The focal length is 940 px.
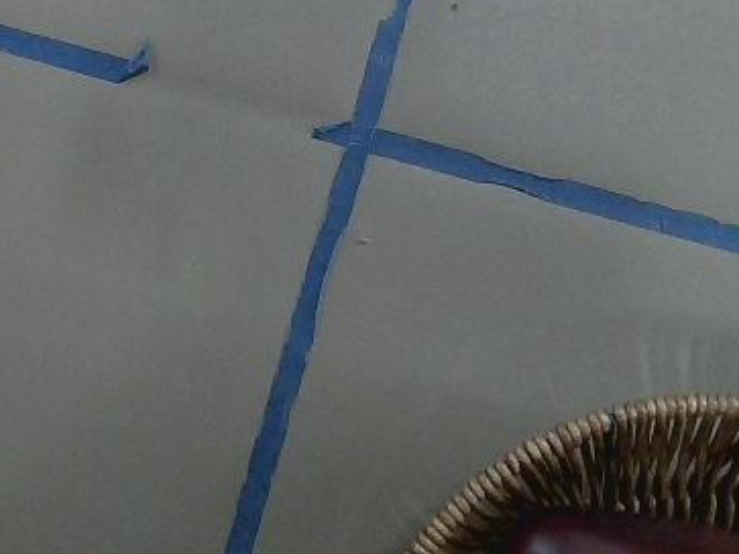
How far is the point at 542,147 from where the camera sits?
35.1cm

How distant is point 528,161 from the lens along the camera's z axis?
1.151 ft

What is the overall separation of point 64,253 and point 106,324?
0.102 ft

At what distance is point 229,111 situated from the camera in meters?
0.347

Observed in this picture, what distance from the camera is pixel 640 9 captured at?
0.355m

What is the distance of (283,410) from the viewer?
34.3 cm

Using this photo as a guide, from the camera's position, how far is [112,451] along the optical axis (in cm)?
34.0

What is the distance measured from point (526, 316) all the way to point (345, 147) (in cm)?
9.0

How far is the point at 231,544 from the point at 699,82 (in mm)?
240

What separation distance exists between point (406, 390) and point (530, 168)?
93mm

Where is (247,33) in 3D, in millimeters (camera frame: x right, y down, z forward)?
(-46, -92, 348)

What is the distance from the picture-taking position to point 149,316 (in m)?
0.342

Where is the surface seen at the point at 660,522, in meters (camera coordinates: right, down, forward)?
(0.090, 0.076, 0.310)

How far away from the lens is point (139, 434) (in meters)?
0.340

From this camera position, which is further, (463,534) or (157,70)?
(157,70)

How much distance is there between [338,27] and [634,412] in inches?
6.72

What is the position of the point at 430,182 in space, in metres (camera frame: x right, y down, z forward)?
(0.022, -0.035, 0.349)

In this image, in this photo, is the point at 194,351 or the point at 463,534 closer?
the point at 463,534

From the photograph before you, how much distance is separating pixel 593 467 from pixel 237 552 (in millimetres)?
127

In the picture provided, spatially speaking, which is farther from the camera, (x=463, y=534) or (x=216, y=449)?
(x=216, y=449)

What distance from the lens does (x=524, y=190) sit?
0.350 meters
